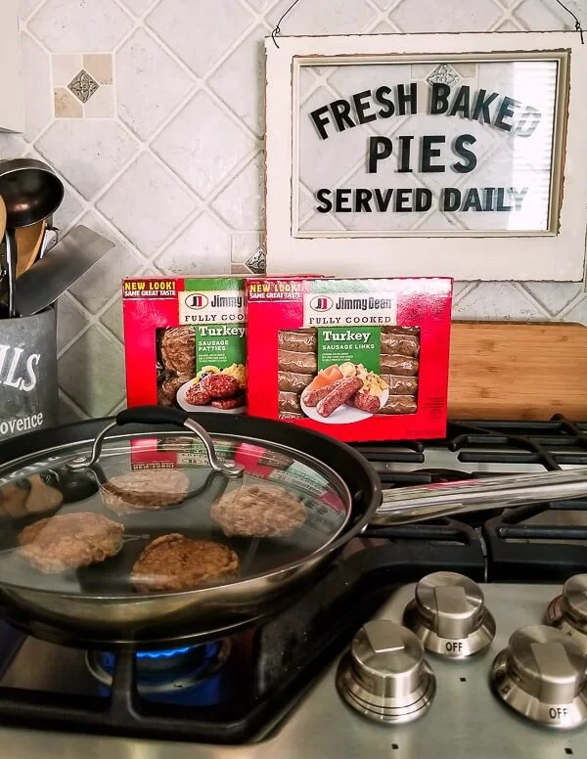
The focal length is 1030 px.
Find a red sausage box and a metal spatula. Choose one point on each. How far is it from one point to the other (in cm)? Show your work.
Red sausage box: at (351, 355), depth ≈ 94.7 cm
Metal spatula: at (59, 269), depth ≈ 96.2 cm
Gap across the image ≈ 28.5 cm
Depth gap = 96.2 − 94.7 = 1.5 cm
Total distance = √(gap across the image² + depth gap²) = √(28.5² + 1.5²) = 28.5 cm
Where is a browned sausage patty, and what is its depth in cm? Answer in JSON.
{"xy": [183, 564], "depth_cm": 68.1}
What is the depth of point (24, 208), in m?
0.958
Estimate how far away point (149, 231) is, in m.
1.062
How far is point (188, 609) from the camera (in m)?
0.633
